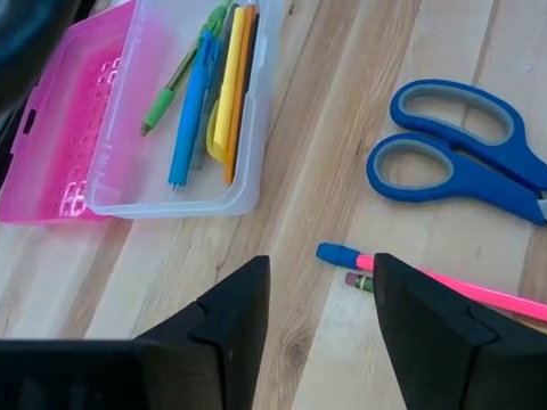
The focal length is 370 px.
Q1. Tell me how far it is between point 512,230 and point 285,382. (Unit: centimeters) Tell me briefly.
A1. Taking depth into account, point 512,230 and point 285,382 are 14.1 cm apart.

Q2. Find which of point 72,103 and point 56,270 lies farther from the camera. Tell me briefly.
A2. Of the two, point 72,103 and point 56,270, the farther is point 72,103.

Q3. So how far away from us is point 275,113 in this picture? (Unit: centimeters) Tell me briefly.
A3. Point 275,113 has a depth from the camera of 26.6 cm.

Q4. Calculate the distance from point 275,113 to point 23,150. (Unit: centimeters) Tell me briefly.
A4. The actual distance between point 275,113 and point 23,150 is close to 26.3 cm.

Q5. How far are point 310,130 and point 72,103 from each other? (Unit: centimeters) Tell me briefly.
A5. The estimated distance from point 72,103 to point 310,130 is 28.5 cm.

Q6. Range to point 512,230? (Unit: centimeters) Tell me briefly.
A6. Seen from the camera, point 512,230 lies at a depth of 17.2 cm.

Q7. Depth reading at point 23,150? (Unit: centimeters) Tell me briefly.
A7. Point 23,150 sits 36.5 cm from the camera.

Q8. Find the depth of point 310,130. (Unit: centimeters) Tell me briefly.
A8. Point 310,130 has a depth from the camera of 24.7 cm.

